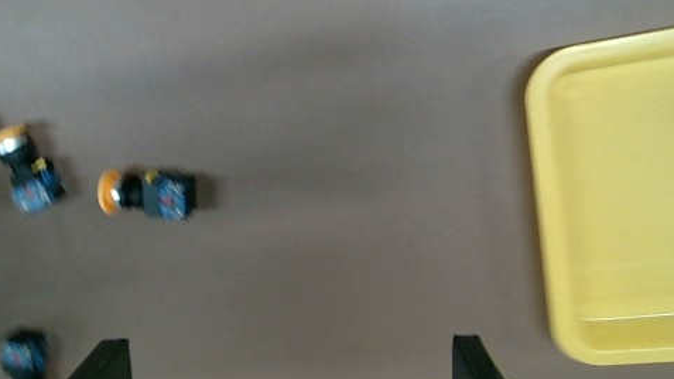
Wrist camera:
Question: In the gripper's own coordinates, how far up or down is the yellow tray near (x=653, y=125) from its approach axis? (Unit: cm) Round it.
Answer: Move 5 cm up.

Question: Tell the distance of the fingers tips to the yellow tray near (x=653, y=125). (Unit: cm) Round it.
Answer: That's about 37 cm.

